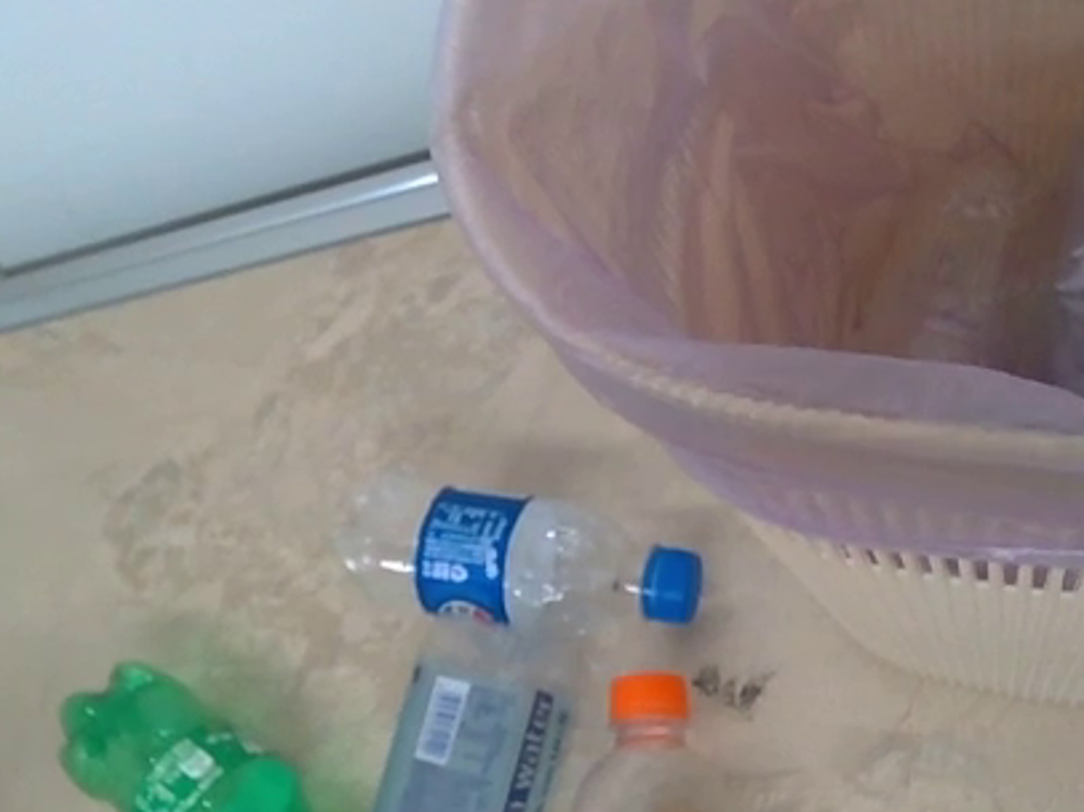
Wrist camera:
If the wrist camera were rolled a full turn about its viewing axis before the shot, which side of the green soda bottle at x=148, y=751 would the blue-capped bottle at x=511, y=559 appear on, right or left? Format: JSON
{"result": "right"}
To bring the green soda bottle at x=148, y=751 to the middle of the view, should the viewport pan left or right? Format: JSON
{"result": "left"}
